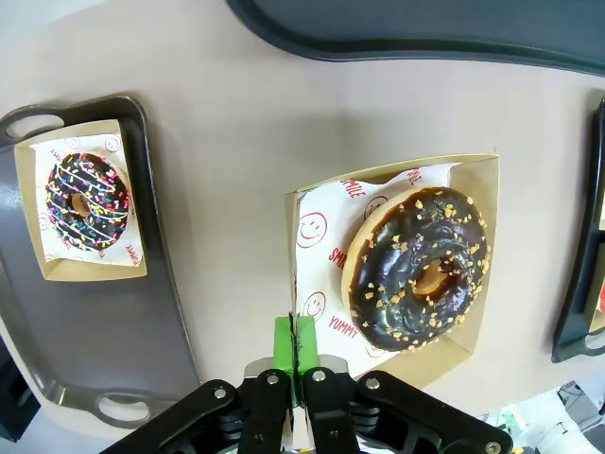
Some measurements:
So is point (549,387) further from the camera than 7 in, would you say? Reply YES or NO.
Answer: YES
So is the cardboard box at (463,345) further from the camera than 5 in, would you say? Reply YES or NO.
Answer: YES
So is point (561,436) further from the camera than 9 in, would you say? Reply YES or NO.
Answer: YES
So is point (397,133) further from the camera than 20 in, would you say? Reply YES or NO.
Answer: NO
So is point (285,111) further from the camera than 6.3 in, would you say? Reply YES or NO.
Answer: YES
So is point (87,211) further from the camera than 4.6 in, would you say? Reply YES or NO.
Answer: YES
